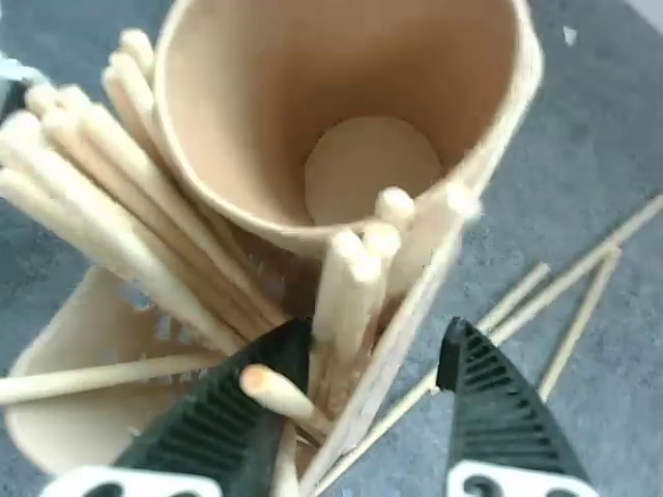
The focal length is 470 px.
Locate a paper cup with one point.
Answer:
(373, 171)

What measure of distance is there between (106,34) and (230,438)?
0.282 m

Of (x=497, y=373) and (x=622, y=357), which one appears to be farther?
(x=622, y=357)

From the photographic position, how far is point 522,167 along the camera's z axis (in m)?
0.306

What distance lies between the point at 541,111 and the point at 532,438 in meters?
0.281

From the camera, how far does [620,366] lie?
0.288 m

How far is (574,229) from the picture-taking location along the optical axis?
30.2 centimetres

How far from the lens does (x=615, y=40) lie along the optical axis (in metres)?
0.331

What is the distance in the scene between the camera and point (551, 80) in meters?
0.320

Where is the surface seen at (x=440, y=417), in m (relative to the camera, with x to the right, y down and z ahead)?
(0.057, 0.098, 0.271)

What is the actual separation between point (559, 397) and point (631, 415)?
1.84 inches

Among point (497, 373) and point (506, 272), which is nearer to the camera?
point (497, 373)

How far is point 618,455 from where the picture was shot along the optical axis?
278 millimetres

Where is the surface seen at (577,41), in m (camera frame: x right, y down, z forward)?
(0.164, -0.145, 0.328)

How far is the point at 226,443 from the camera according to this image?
0.283ft

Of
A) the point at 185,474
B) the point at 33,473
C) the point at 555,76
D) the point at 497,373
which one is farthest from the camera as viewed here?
the point at 555,76

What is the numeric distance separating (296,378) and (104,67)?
0.807 ft

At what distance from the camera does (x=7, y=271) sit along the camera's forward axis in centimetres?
25.4
